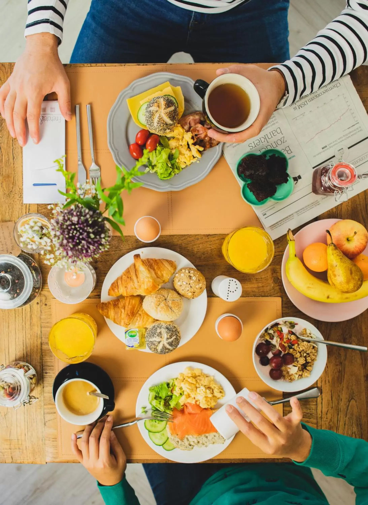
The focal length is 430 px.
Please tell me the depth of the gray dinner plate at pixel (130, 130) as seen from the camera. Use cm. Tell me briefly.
Close to 89.9 cm.
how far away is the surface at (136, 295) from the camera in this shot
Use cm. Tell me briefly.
Depth: 90.7 cm.
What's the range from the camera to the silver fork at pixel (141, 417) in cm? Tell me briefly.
It's about 90.1 cm away.
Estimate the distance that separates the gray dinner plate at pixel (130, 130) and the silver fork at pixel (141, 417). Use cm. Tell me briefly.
Just about 60.5 cm.
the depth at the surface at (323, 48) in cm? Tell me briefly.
Roughly 86.8 cm from the viewpoint.
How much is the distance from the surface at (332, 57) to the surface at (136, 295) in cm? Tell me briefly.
Looks like 63.3 cm.
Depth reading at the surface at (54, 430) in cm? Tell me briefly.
Estimated at 90.5 cm.
